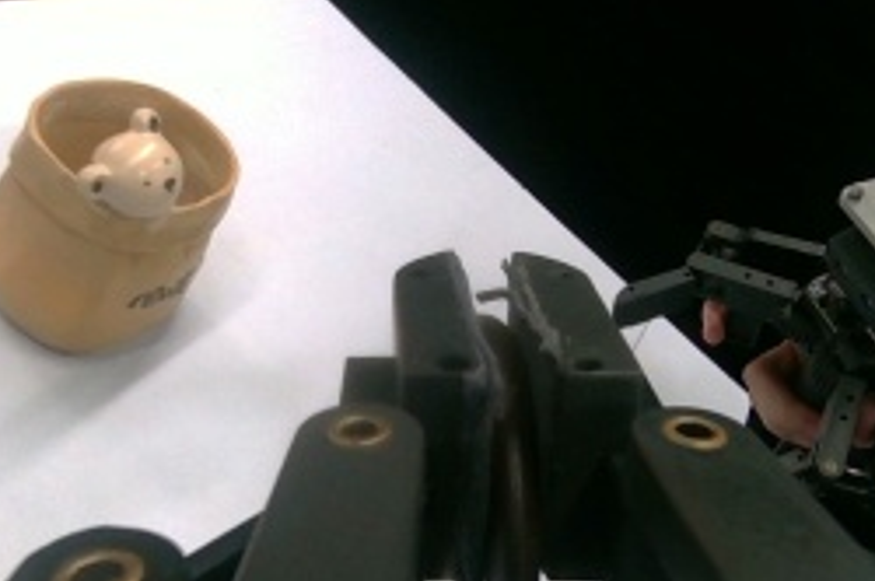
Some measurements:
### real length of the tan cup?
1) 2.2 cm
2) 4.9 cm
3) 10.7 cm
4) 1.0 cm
3

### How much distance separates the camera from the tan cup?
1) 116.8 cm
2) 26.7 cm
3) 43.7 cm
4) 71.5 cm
2

